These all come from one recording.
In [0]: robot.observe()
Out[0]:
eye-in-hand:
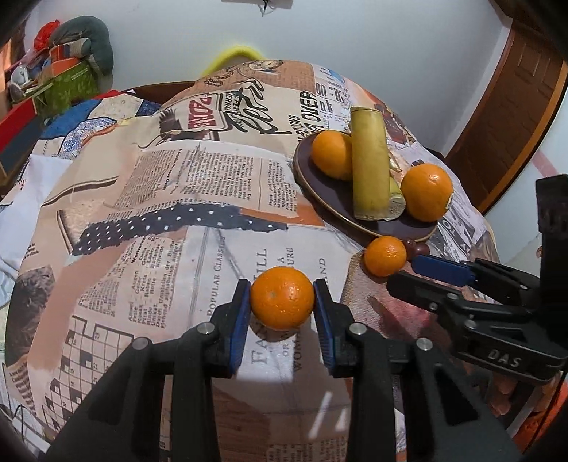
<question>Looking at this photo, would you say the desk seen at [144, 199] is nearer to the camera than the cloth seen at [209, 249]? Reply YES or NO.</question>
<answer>NO</answer>
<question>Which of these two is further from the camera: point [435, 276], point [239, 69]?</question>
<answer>point [239, 69]</answer>
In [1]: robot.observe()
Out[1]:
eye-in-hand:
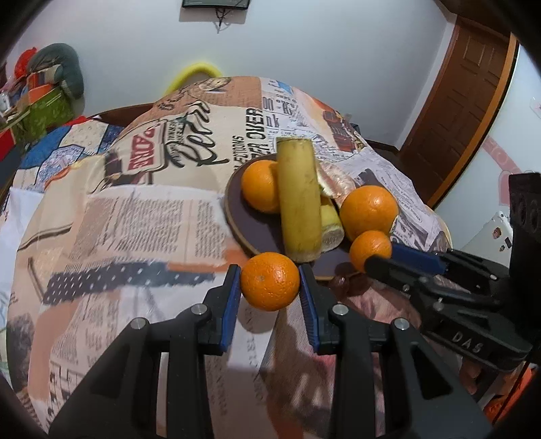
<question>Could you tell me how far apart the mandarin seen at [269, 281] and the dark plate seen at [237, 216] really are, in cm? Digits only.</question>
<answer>11.4</answer>
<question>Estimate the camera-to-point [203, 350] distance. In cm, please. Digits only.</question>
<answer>6.4</answer>
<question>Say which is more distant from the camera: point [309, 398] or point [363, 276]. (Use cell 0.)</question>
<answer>point [363, 276]</answer>
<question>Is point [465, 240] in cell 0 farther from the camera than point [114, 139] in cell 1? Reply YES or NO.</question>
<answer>NO</answer>
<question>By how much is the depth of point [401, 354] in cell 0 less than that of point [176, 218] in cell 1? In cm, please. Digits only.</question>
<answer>12.7</answer>
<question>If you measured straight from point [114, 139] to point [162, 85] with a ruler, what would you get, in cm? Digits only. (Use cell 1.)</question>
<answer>73.2</answer>
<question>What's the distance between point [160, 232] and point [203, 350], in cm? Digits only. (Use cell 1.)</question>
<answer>14.1</answer>
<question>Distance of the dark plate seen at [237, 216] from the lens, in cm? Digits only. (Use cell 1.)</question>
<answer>20.5</answer>
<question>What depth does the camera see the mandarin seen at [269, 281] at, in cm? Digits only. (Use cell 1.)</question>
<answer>10.1</answer>
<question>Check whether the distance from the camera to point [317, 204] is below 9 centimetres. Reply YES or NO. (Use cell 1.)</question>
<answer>NO</answer>
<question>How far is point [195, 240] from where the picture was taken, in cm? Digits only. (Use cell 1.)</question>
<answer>18.2</answer>
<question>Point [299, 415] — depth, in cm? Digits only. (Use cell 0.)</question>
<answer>9.6</answer>
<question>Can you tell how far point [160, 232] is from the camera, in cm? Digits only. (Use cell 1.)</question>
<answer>17.5</answer>
